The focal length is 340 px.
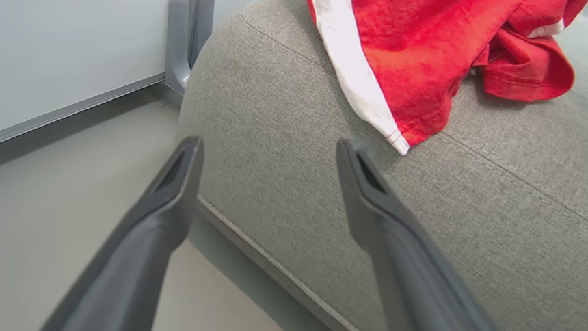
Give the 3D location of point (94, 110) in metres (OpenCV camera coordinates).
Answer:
(-0.369, -0.101, 0.578)

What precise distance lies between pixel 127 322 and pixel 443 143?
24.2 centimetres

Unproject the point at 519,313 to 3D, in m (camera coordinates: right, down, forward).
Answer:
(0.156, 0.102, 0.252)

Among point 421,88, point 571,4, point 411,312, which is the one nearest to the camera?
point 411,312

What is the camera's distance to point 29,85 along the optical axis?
40.0 cm

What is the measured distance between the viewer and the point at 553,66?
0.877ft

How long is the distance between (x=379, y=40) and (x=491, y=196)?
140 millimetres

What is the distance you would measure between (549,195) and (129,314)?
0.27 metres

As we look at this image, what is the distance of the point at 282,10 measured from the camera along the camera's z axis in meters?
0.31

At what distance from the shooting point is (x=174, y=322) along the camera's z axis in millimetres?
398

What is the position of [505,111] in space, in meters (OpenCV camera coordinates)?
(0.161, -0.041, 0.264)

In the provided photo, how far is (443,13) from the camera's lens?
0.26 m

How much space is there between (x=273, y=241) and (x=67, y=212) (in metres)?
0.30

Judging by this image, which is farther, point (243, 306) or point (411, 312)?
point (243, 306)

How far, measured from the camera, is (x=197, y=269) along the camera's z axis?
1.480 ft

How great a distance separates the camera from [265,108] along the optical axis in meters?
0.29

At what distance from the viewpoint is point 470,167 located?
0.25m

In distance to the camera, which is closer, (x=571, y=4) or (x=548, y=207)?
(x=548, y=207)

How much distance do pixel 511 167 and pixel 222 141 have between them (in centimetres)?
23.8

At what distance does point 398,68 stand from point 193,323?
36.3cm

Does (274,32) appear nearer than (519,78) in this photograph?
No

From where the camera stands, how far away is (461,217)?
24.9 centimetres

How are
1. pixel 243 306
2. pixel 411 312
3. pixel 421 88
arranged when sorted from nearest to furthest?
pixel 411 312
pixel 421 88
pixel 243 306
